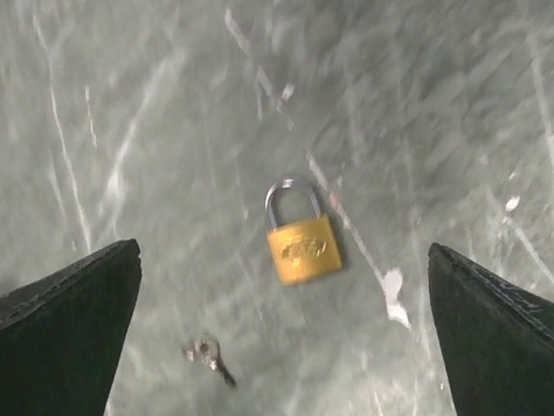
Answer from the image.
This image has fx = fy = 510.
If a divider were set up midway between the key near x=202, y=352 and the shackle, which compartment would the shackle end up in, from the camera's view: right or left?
Right
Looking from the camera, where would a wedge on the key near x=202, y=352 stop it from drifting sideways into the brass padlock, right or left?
Right
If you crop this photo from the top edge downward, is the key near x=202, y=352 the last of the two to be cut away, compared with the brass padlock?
Yes
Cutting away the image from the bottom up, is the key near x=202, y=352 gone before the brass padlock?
Yes
